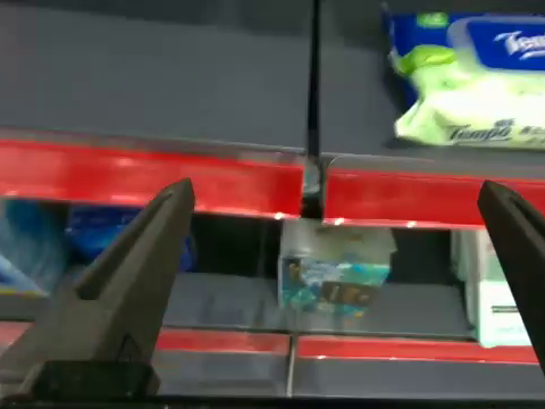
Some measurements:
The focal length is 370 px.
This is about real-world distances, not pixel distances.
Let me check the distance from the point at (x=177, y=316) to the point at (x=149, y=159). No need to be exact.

It comes to 422 millimetres.

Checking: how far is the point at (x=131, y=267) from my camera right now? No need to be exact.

The camera is 90 millimetres from the point at (x=131, y=267).

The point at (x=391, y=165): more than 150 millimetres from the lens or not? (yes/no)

yes

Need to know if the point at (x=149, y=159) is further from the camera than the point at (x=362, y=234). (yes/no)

no

